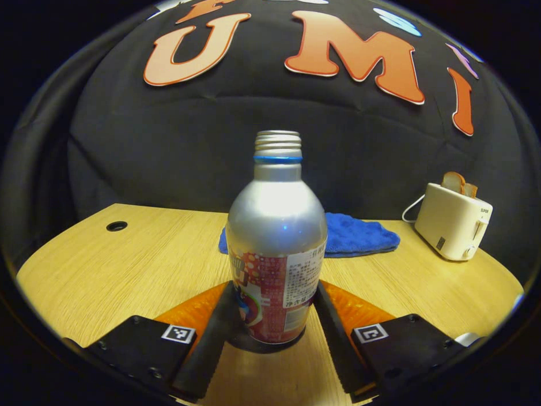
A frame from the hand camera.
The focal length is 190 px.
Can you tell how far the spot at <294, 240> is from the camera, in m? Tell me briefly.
The spot at <294, 240> has a depth from the camera of 0.091 metres.
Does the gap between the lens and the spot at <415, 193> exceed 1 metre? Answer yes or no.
no
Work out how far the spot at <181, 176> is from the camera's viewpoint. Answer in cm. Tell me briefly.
The spot at <181, 176> appears at a camera distance of 42.8 centimetres.
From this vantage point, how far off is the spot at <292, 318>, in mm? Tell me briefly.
In camera coordinates, the spot at <292, 318> has a depth of 113 millimetres.
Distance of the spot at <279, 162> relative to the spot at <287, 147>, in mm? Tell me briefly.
The estimated distance from the spot at <279, 162> to the spot at <287, 147> is 11 millimetres.
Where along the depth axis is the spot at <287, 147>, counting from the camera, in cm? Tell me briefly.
The spot at <287, 147> is at a depth of 9.6 centimetres.
